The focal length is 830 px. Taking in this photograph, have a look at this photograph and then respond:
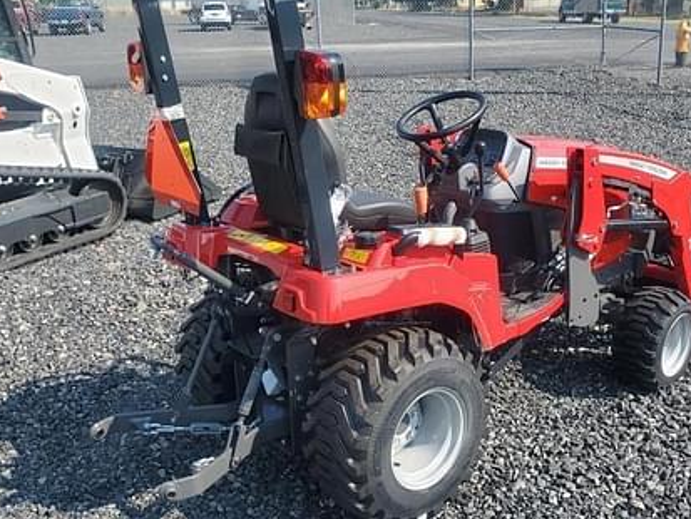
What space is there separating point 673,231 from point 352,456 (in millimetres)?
2207

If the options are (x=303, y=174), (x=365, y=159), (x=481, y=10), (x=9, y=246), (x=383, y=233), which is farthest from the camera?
(x=481, y=10)

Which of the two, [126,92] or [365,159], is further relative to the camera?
[126,92]

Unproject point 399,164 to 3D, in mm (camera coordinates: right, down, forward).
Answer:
(583, -1024, 8957)

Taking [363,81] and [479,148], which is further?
[363,81]

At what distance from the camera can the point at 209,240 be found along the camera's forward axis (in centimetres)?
336

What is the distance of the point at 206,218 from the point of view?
11.6ft

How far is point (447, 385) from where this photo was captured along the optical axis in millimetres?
3042

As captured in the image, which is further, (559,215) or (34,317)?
(34,317)

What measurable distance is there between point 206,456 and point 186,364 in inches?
16.8

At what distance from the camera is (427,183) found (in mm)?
3923

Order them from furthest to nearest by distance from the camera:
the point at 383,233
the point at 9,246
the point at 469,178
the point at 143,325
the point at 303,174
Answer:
the point at 9,246
the point at 143,325
the point at 469,178
the point at 383,233
the point at 303,174

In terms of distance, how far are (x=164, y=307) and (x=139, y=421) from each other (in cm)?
224

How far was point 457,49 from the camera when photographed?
75.5 ft

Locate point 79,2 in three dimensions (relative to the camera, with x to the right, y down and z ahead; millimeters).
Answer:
(-6577, -6377, 21038)

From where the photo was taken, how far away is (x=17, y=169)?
20.7ft

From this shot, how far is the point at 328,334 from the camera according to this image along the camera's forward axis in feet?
10.3

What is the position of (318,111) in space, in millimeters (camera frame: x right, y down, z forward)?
(-77, -437, 2453)

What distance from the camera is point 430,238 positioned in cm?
303

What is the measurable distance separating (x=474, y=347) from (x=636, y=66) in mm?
16310

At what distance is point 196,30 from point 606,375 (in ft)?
87.1

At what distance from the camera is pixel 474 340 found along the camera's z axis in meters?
3.35

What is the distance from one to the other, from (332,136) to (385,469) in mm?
1208
